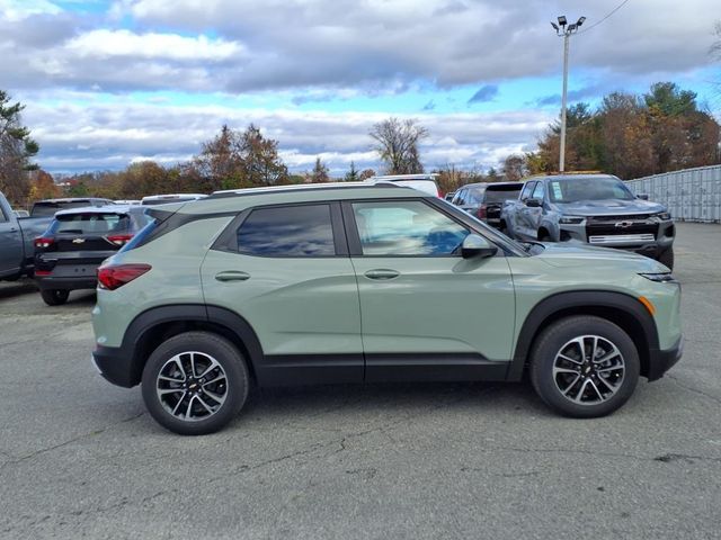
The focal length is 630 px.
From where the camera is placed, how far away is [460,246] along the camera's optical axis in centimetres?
445

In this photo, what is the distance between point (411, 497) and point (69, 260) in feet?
26.1

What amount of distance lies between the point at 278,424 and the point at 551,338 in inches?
80.1

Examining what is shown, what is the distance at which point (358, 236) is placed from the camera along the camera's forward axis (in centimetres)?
449

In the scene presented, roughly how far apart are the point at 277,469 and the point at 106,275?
183 centimetres

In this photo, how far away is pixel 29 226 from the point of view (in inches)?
460

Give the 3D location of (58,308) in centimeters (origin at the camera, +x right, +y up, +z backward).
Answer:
(-486, -62, -1016)

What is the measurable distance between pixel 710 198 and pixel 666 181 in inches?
224

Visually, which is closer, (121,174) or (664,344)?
(664,344)

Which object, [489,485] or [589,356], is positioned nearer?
[489,485]

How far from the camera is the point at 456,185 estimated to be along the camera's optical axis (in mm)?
55500

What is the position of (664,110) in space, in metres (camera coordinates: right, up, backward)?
(33.05, 17.35, -68.81)

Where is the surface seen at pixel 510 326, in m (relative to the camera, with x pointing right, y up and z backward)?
(1.04, -0.39, -4.36)

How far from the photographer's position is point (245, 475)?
3.80 meters

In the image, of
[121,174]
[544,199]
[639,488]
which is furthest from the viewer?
[121,174]

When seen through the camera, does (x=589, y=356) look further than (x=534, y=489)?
Yes

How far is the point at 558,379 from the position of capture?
174 inches

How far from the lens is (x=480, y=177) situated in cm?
5869

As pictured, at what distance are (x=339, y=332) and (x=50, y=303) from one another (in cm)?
785

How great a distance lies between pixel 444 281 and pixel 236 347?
5.01ft

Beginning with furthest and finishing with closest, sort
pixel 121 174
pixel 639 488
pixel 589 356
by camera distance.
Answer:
1. pixel 121 174
2. pixel 589 356
3. pixel 639 488

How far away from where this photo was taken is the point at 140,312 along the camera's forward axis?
170 inches

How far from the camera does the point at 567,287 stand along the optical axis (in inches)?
170
